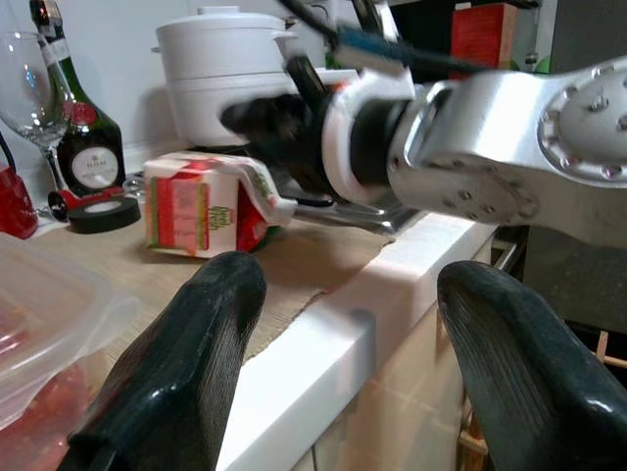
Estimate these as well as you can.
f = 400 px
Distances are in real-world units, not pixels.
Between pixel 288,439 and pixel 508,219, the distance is 14.1cm.
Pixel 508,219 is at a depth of 17.9cm.
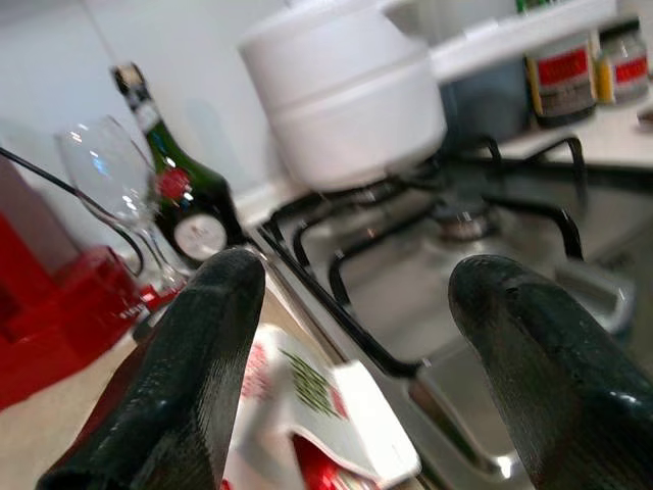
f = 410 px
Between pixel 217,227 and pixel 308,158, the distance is 13.9cm.
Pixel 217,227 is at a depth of 46.6cm.
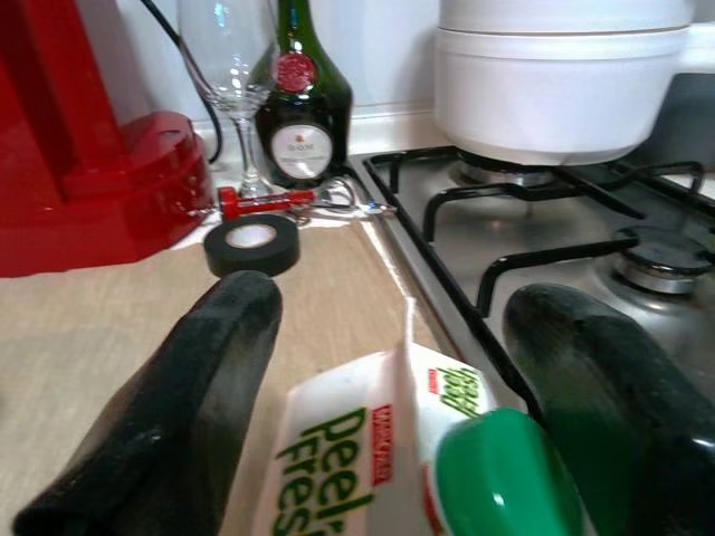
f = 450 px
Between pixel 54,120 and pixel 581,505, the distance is 35.6cm.
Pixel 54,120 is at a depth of 29.9cm.
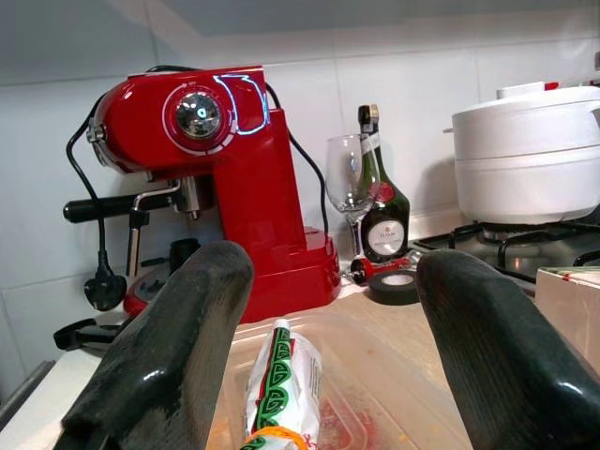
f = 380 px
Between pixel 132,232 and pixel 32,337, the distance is 27.8cm.
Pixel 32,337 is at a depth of 53.7cm.
